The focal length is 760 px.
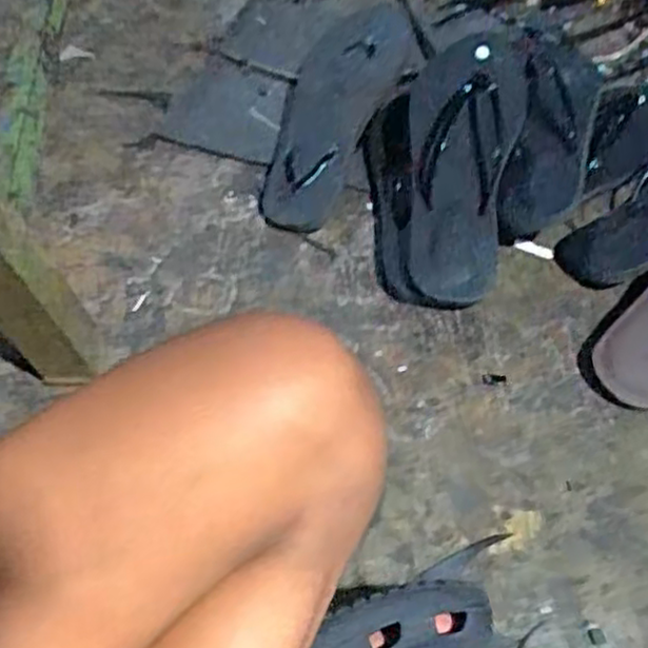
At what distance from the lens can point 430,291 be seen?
0.646 m

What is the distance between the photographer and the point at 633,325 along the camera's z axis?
23.59 inches

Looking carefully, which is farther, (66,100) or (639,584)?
(66,100)

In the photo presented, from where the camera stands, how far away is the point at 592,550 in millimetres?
519

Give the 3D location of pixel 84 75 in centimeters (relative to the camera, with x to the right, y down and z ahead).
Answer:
(-26.8, -27.6, 86.2)

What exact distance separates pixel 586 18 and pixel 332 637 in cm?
76.7

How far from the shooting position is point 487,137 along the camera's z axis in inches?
26.35

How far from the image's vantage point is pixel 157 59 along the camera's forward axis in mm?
867

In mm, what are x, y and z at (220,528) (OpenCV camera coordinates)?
(-42, 84, 303)

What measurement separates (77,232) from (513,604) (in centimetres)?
49.0

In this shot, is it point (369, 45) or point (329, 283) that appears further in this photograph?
point (369, 45)

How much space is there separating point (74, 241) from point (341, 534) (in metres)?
0.463

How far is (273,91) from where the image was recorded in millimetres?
802

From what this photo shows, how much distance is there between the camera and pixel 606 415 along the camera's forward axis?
0.582 metres

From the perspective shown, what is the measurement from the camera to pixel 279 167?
2.365 feet

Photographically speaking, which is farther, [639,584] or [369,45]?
[369,45]

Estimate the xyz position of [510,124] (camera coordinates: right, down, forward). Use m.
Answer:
(0.162, -0.172, 0.675)

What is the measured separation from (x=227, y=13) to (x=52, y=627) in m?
0.759

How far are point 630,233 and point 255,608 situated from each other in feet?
1.636

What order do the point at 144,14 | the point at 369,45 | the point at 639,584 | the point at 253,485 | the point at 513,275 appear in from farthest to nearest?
the point at 144,14 > the point at 369,45 > the point at 513,275 > the point at 639,584 > the point at 253,485

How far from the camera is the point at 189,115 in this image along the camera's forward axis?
0.796m

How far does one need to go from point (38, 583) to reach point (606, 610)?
37.5 cm

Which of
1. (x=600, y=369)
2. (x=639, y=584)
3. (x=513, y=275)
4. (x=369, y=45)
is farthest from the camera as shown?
(x=369, y=45)
